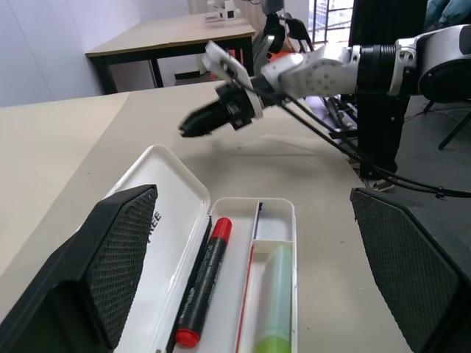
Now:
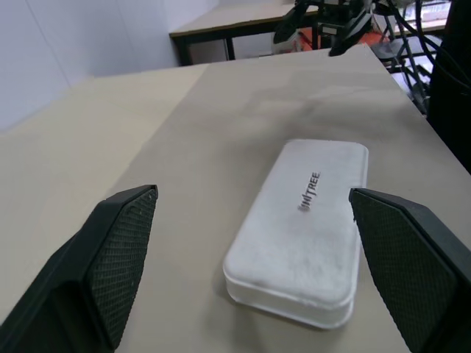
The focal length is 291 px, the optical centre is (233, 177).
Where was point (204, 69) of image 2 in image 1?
[125, 98]
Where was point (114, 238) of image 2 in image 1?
on the gripper
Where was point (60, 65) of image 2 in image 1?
out of view
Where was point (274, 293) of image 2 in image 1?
out of view
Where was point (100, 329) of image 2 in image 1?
on the gripper
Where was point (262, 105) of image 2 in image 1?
[187, 142]
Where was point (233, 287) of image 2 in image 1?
out of view
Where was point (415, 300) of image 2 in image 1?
on the gripper
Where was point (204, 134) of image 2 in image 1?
hidden
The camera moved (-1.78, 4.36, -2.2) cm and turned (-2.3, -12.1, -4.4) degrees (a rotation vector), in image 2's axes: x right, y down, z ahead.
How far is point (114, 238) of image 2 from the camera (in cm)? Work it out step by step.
Match in image 1: it moves with the camera, so can't triangulate
Depth ≈ 6.7 cm
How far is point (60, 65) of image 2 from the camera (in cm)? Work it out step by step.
Match in image 1: out of view, so can't triangulate
Depth ≈ 73.5 cm
